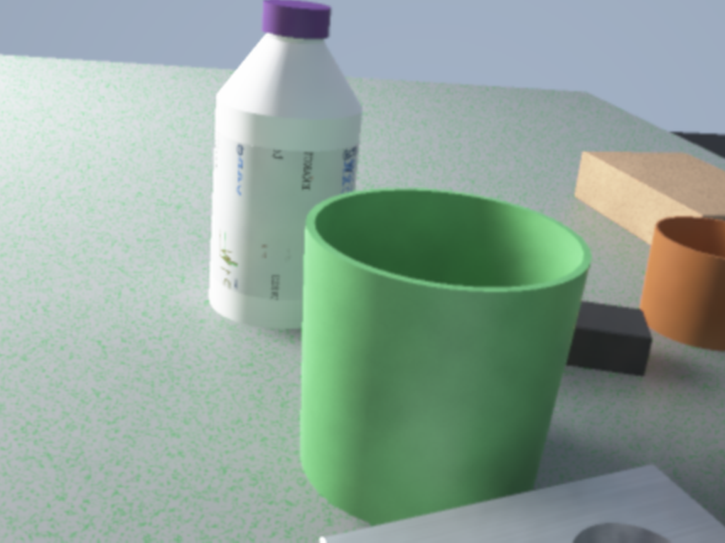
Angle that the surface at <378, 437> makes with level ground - 87°
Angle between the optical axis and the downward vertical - 67°
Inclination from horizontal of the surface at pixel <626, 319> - 0°
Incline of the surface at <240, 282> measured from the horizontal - 90°
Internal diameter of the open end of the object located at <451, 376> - 0.090 m
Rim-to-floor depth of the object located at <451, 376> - 0.086 m
